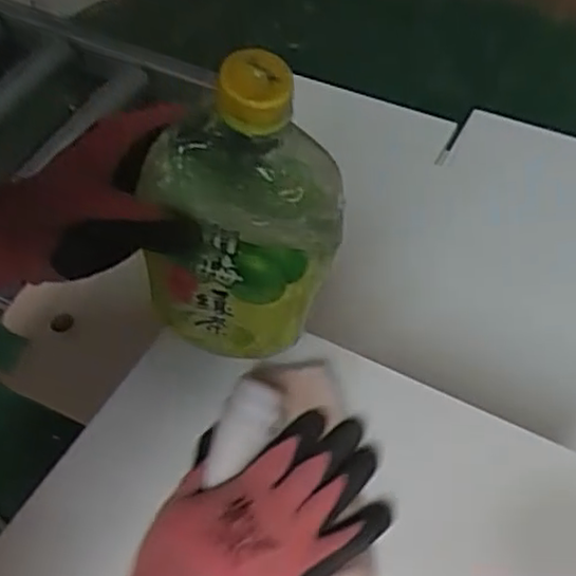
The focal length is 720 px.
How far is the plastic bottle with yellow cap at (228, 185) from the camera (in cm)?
36.0
